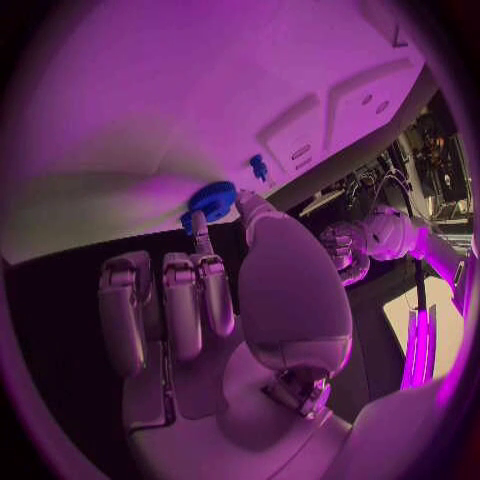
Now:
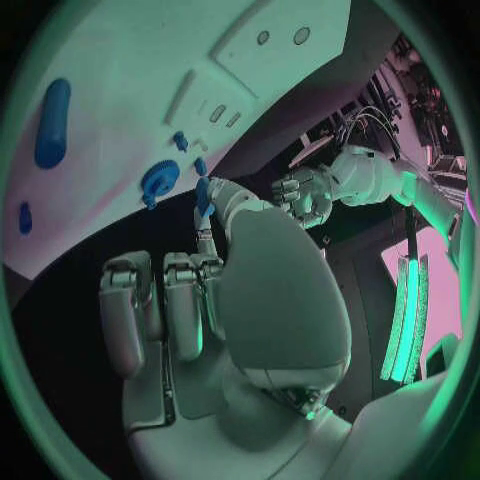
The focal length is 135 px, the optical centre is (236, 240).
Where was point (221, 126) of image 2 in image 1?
[293, 166]
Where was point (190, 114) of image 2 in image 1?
[288, 140]
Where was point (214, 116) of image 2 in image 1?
[297, 153]
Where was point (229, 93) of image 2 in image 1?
[319, 136]
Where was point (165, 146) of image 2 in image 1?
[238, 166]
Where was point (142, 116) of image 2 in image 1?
[252, 108]
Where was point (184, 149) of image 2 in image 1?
[263, 177]
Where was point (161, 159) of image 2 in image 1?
[226, 179]
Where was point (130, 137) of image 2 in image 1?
[222, 126]
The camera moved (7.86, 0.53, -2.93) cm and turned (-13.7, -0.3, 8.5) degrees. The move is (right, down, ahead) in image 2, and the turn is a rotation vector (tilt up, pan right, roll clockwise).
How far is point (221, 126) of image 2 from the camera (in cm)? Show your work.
Match in image 1: (293, 166)
Lens distortion: too large to triangulate
Estimated depth ≈ 15.9 cm
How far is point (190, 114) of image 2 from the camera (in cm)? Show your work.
Match in image 1: (288, 140)
Lens distortion: too large to triangulate
Estimated depth ≈ 10.8 cm
